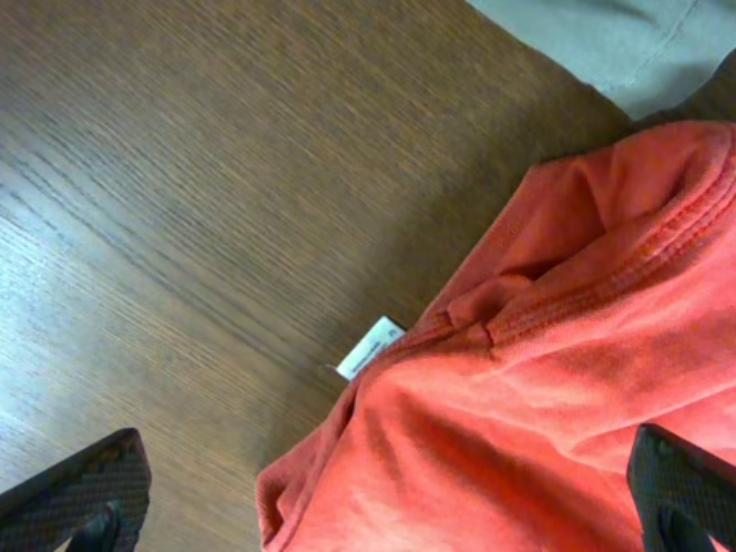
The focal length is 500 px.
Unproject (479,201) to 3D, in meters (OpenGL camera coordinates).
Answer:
(0.041, 0.027, -0.180)

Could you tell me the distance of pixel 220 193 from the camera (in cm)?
19.1

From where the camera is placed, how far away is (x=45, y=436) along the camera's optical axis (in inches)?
9.67

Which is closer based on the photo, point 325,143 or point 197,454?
point 325,143

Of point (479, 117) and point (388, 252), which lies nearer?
point (479, 117)

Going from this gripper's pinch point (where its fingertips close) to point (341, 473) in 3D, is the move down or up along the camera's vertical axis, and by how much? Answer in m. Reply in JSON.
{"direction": "down", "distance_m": 0.038}

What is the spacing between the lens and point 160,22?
0.172 m

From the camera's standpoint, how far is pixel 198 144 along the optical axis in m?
0.185

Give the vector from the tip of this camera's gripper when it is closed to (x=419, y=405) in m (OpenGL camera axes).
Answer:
(0.014, -0.011, -0.077)

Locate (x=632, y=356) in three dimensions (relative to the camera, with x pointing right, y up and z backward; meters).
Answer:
(0.081, -0.025, -0.147)

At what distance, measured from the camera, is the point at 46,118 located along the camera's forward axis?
0.618 feet

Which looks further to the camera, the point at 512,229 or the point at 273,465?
the point at 273,465

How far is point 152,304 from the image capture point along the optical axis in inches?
8.35

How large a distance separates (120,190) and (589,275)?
0.562 feet

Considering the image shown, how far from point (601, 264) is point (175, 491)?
0.224 meters

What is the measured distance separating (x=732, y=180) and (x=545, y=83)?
65 mm

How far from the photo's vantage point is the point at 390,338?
8.06 inches

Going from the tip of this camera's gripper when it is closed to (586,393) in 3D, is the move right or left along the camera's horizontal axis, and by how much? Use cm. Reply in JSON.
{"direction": "right", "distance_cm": 6.4}

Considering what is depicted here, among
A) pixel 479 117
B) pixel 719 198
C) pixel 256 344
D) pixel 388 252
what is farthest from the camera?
pixel 256 344

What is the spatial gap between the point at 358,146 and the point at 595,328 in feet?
0.329

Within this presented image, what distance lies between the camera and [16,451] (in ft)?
0.826

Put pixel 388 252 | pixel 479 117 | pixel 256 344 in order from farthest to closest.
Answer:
1. pixel 256 344
2. pixel 388 252
3. pixel 479 117

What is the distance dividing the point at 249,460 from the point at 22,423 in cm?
11.1

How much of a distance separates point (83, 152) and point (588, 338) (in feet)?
0.623

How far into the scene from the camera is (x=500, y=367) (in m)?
0.151

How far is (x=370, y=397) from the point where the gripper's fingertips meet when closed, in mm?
79

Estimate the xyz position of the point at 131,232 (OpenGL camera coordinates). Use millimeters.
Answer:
(-93, 17, -201)
